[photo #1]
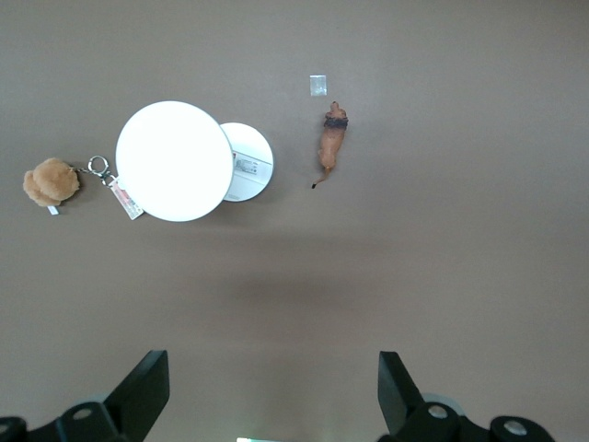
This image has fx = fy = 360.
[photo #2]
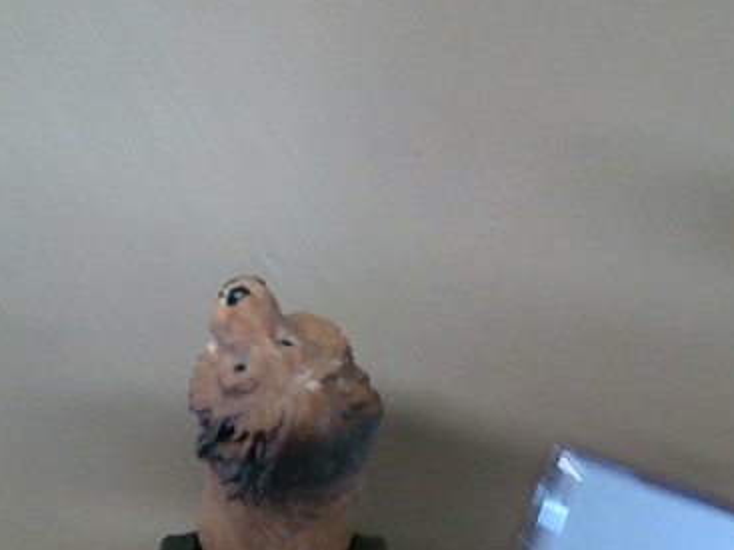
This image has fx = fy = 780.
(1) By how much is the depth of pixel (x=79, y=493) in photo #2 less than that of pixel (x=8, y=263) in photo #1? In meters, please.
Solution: 0.35 m
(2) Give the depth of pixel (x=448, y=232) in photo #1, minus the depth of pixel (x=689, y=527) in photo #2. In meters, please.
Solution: 0.34 m
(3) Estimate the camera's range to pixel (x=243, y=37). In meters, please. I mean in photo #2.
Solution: roughly 0.26 m
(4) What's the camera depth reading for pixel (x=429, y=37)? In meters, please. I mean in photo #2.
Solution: roughly 0.26 m
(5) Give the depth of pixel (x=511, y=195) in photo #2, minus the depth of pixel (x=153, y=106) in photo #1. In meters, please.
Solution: -0.07 m
